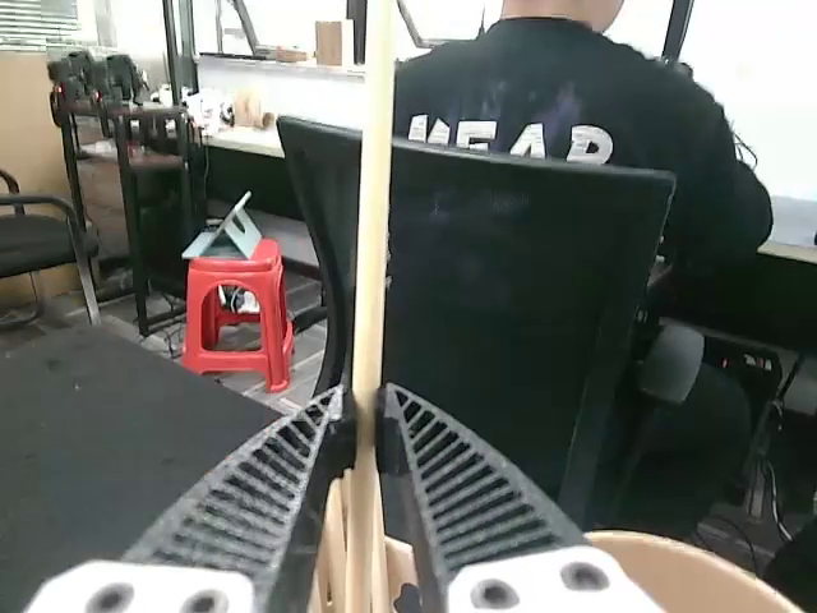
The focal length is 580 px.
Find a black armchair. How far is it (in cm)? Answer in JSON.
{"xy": [35, 242], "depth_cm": 167.5}
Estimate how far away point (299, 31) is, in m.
2.301
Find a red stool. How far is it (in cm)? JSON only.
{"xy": [259, 273], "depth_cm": 171.3}
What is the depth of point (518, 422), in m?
0.671
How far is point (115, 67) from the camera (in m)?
1.756
